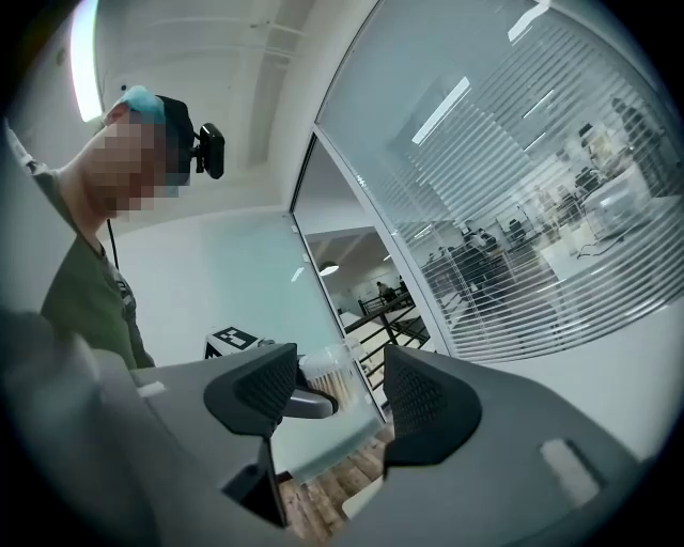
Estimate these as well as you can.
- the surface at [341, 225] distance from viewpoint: 2.0 meters
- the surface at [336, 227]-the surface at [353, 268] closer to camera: the surface at [336, 227]
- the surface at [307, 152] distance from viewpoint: 1.1 meters
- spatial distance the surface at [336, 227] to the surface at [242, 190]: 1.3 meters
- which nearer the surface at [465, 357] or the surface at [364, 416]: the surface at [465, 357]
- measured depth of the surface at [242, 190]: 1.7 meters
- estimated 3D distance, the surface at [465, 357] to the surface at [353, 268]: 3.8 meters
